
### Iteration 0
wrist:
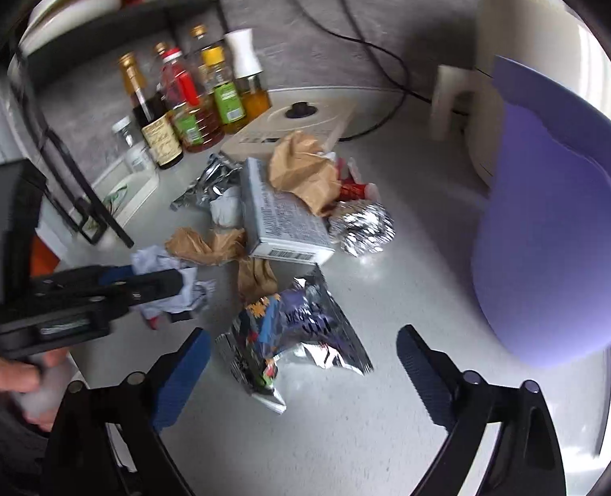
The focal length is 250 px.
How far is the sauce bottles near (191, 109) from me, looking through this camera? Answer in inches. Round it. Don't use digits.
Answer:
Fourteen inches.
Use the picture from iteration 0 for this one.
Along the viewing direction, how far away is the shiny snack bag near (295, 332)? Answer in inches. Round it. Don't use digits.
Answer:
Five inches.
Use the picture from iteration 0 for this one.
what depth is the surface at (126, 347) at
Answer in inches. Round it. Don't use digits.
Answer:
Seven inches.

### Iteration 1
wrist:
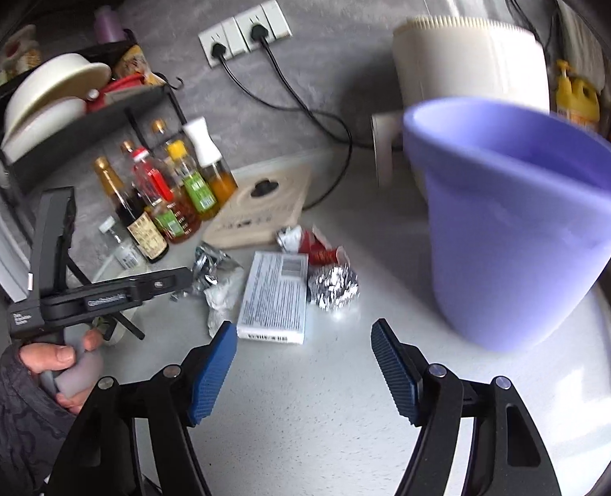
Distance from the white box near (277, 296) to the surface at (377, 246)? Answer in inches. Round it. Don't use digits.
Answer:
Five inches.
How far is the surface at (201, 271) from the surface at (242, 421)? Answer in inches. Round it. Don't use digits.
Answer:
Eight inches.
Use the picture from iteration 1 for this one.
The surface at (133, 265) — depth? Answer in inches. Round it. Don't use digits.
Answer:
Seventeen inches.
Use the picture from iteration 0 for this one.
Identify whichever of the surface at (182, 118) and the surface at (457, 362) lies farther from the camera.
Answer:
The surface at (182, 118).
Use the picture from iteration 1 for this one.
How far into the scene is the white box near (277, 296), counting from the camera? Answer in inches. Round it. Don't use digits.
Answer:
Nine inches.
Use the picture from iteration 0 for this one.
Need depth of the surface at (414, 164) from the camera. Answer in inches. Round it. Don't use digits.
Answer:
Eleven inches.
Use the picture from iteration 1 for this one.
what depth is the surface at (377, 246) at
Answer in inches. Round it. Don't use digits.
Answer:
Twelve inches.
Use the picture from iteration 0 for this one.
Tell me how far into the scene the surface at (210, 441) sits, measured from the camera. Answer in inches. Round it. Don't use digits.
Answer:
Five inches.
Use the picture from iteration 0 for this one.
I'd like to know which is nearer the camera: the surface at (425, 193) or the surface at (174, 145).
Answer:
The surface at (425, 193).
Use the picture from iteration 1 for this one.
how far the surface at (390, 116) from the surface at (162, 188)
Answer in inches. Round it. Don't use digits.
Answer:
Sixteen inches.
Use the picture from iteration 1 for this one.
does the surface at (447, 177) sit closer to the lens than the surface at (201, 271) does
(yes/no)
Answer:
Yes.
